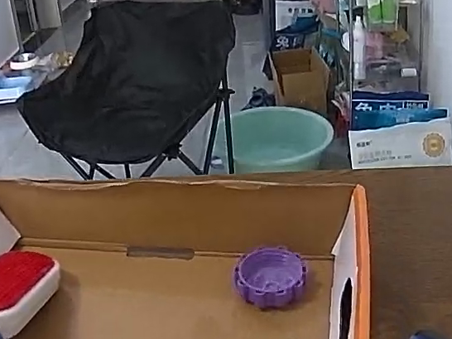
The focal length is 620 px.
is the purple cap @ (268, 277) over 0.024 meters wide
yes
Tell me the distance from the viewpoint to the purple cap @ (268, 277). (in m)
roughly 0.452 meters
